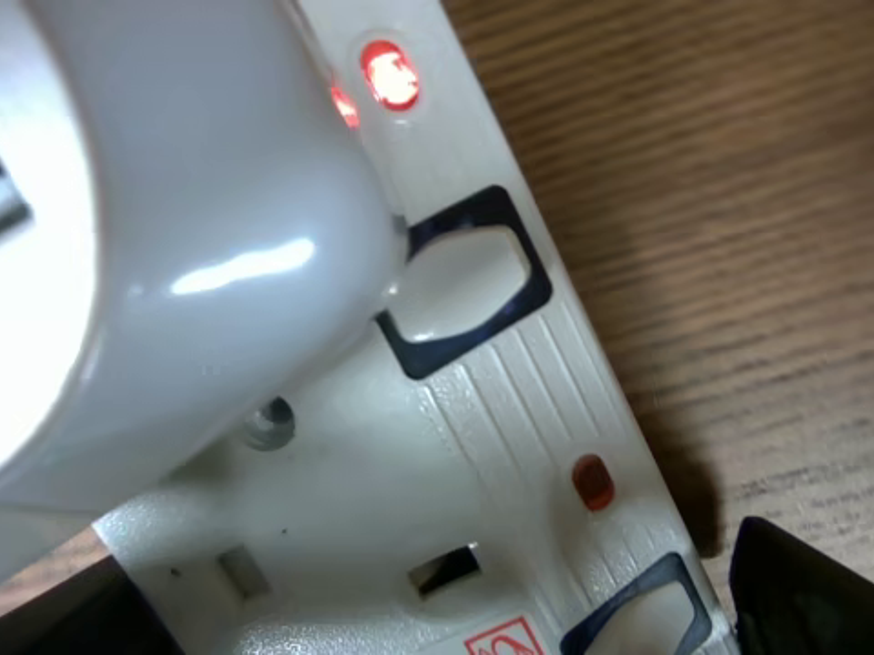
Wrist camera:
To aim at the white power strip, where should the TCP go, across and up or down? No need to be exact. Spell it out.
Left: one centimetre and up: two centimetres

